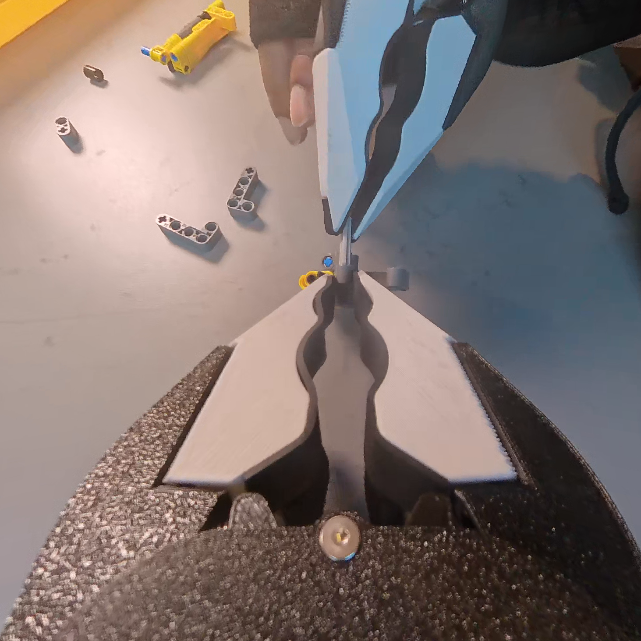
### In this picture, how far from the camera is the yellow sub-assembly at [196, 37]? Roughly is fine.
24 cm

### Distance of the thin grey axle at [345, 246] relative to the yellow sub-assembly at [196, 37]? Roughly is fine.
20 cm

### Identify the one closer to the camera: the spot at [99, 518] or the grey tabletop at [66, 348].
The spot at [99, 518]

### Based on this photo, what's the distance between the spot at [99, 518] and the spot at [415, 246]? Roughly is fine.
18 cm

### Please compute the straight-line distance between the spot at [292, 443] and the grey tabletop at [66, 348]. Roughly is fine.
15 cm

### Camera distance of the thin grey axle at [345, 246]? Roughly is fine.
15 cm

